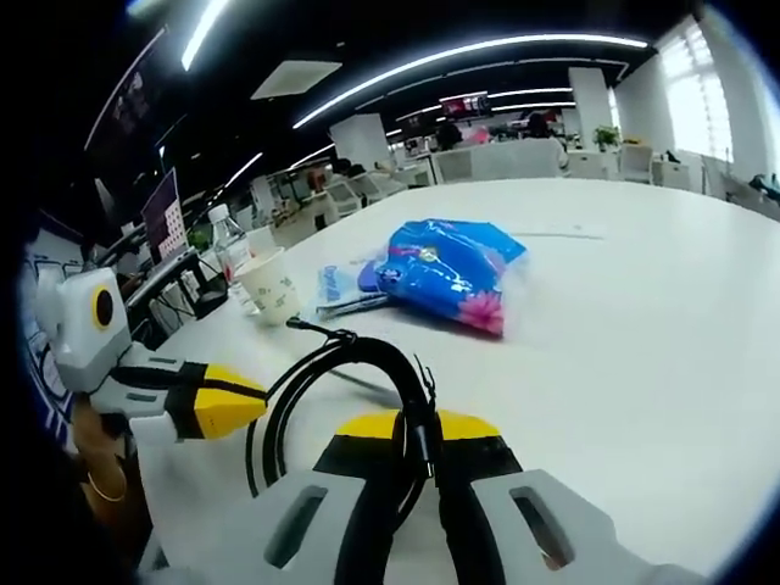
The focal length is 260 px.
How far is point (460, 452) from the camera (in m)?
0.07
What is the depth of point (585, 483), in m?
0.08
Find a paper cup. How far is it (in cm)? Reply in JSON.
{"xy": [263, 277], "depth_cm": 26.5}
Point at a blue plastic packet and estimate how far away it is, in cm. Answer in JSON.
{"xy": [445, 267], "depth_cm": 21.9}
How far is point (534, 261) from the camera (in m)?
0.29
